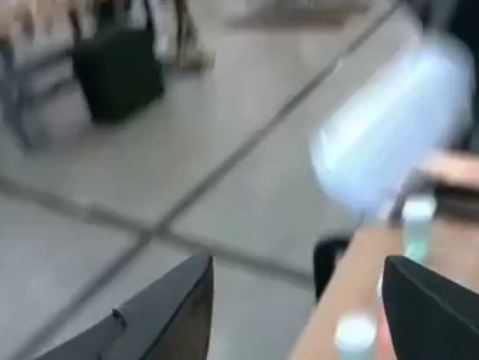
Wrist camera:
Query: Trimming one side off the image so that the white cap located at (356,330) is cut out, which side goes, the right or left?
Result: right
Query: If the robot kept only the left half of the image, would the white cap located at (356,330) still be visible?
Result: no
